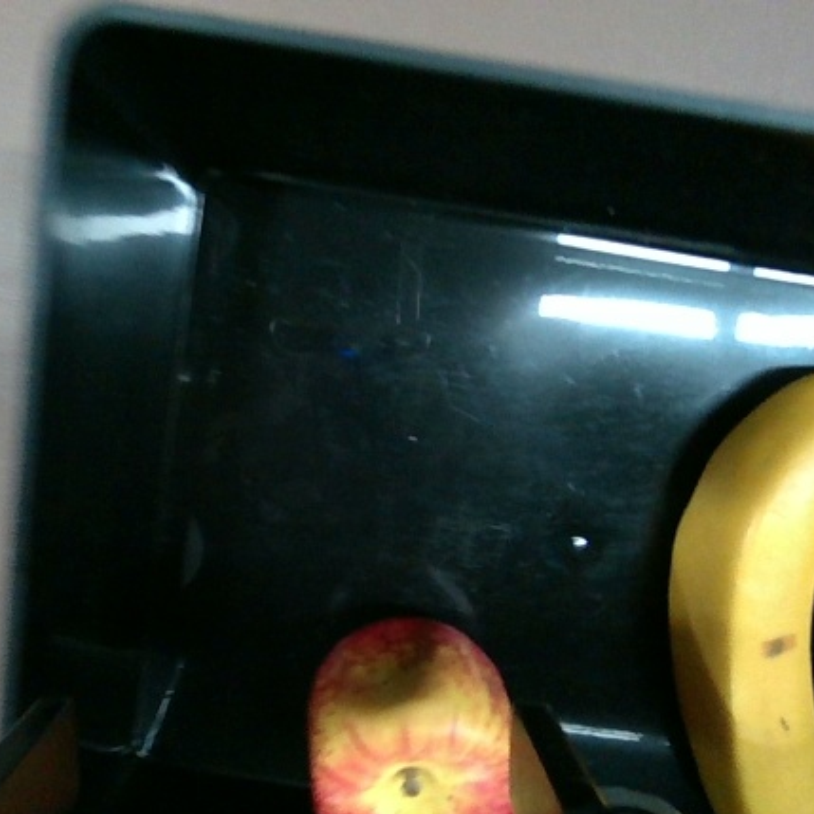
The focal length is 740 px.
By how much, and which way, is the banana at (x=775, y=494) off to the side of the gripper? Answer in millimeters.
141 to the right

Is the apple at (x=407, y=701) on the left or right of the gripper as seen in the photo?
right

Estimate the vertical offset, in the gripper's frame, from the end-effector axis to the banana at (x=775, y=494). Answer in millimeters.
48 up

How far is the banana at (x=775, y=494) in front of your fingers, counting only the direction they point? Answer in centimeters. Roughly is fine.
6

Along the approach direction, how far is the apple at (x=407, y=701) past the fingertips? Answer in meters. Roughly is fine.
0.04

